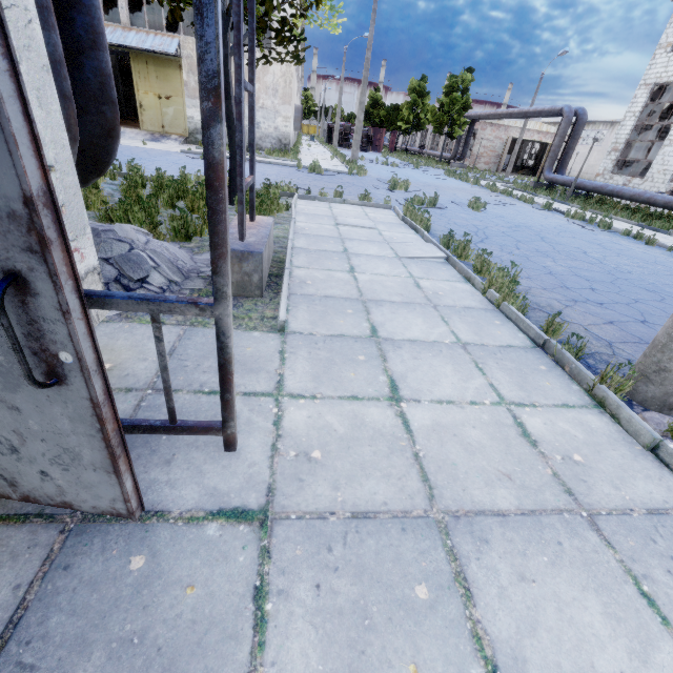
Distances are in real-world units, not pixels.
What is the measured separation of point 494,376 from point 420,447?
4.56 feet

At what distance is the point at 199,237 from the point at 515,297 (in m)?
5.21

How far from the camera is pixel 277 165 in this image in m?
17.5

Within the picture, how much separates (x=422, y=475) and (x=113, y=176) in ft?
35.4

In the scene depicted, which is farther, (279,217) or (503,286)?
(279,217)

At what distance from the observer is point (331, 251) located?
6.18 m

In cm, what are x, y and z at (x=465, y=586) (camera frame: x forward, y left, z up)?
(171, -66, -127)

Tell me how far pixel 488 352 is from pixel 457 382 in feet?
2.66

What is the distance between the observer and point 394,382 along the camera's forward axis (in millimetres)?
3088

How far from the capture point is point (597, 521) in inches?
83.8

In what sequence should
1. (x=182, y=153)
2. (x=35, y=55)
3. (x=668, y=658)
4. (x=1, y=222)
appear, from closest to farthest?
(x=1, y=222) < (x=668, y=658) < (x=35, y=55) < (x=182, y=153)

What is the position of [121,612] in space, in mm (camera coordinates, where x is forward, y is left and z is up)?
(1457, 931, -1195)

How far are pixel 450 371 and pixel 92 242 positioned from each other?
361 cm

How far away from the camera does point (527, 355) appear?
3.81 meters

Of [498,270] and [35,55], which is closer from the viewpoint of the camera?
[35,55]

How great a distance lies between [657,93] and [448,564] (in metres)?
33.0

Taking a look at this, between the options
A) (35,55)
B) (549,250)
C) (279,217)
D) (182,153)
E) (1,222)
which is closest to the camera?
(1,222)

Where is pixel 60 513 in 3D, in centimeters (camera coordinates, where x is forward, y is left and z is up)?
(177, 145, -93)

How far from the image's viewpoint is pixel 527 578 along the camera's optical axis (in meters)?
1.78

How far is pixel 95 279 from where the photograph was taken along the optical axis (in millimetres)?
3191

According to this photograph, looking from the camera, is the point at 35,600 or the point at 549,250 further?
the point at 549,250

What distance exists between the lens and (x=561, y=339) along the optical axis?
429cm

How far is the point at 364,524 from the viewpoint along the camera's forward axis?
1923mm
